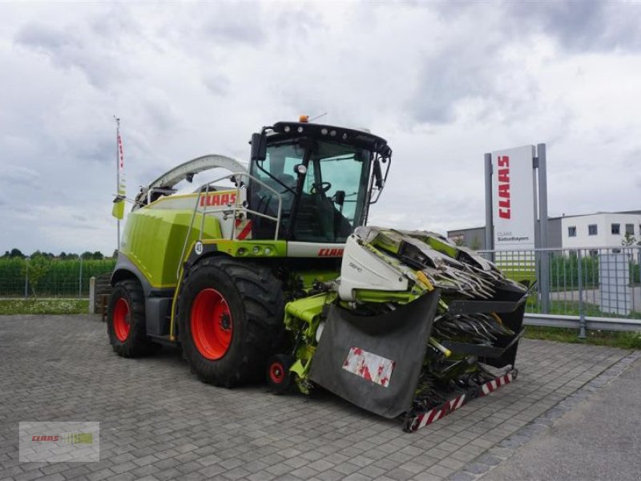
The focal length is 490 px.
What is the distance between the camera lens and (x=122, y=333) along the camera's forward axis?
746 cm

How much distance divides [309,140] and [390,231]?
4.85 ft

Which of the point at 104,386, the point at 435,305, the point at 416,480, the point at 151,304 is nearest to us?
the point at 416,480

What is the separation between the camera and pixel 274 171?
572 centimetres

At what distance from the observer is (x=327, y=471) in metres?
3.14

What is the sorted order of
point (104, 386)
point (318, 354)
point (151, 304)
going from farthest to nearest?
point (151, 304)
point (104, 386)
point (318, 354)

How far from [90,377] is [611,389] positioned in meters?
5.79

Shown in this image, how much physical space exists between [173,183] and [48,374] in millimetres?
3513

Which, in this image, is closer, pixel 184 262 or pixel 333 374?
pixel 333 374

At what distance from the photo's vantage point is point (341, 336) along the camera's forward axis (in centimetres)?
442

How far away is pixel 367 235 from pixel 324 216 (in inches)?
53.2

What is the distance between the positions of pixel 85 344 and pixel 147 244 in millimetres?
2775

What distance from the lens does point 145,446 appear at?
3572mm

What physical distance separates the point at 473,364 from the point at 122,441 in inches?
126

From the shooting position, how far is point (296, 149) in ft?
18.4

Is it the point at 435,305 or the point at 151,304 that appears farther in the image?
the point at 151,304

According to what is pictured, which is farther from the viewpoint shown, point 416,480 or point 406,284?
point 406,284

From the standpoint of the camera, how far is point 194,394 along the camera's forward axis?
16.5ft

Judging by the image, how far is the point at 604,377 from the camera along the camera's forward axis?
216 inches

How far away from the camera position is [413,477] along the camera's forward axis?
10.0 ft

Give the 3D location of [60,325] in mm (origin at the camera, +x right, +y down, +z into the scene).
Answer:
(-5884, 1931, 11141)

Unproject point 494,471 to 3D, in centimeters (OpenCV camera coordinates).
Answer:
(111, 147, 313)

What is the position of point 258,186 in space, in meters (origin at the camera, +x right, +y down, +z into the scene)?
(-0.74, -0.64, 5.83)
